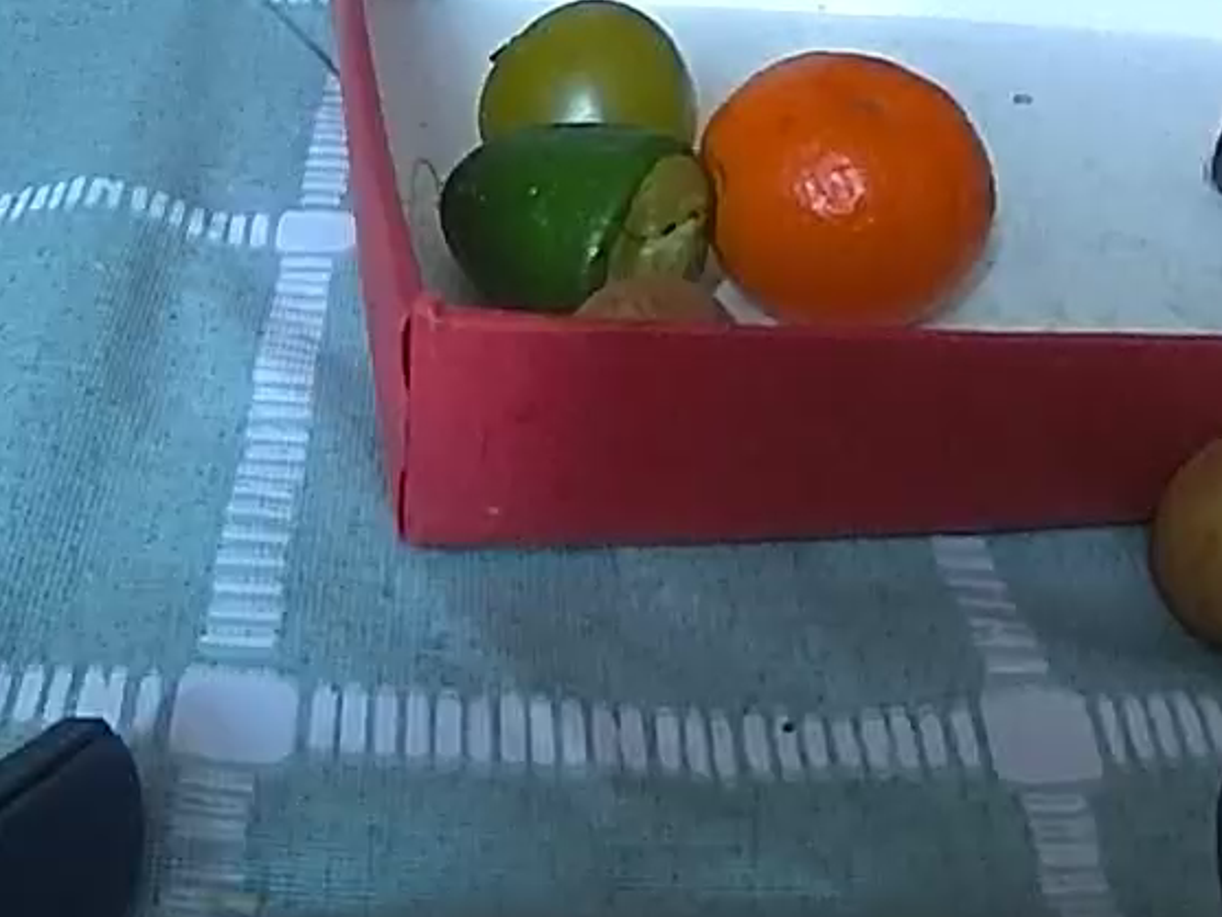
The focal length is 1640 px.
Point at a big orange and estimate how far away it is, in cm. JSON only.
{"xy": [854, 185], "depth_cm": 22.8}
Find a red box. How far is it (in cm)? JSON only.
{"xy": [1111, 284], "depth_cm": 27.5}
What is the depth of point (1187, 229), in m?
0.30
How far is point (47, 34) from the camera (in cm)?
30.2
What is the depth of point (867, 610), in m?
0.20
